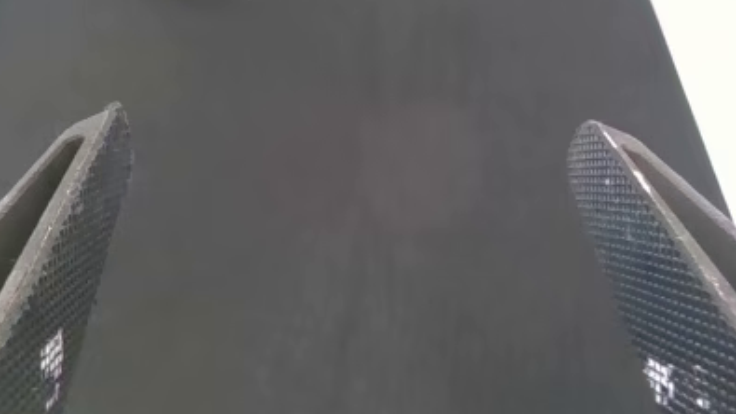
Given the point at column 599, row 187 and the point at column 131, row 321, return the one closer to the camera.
the point at column 599, row 187
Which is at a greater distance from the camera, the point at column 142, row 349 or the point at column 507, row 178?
the point at column 507, row 178
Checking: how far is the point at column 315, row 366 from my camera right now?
12.5 inches
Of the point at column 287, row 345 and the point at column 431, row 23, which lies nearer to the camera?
the point at column 287, row 345
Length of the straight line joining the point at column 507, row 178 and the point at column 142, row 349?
9.8 inches
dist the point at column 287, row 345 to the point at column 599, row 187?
9.0 inches
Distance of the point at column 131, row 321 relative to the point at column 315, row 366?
3.9 inches
